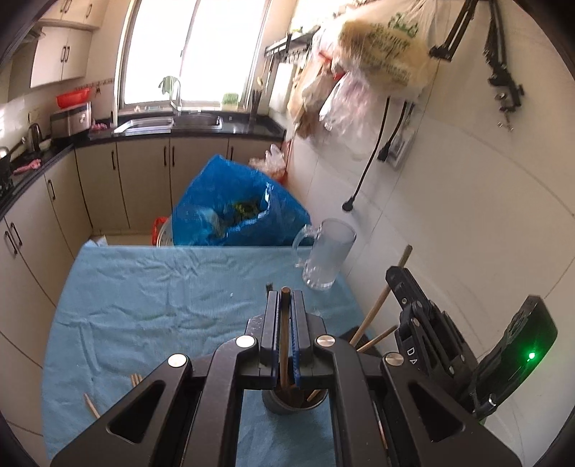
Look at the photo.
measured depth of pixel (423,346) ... 4 inches
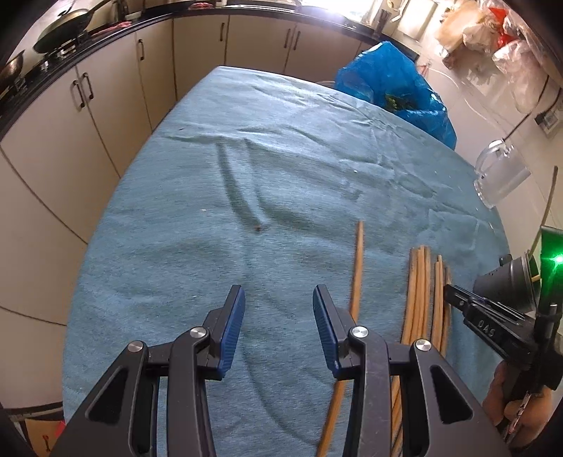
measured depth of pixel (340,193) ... 8 inches
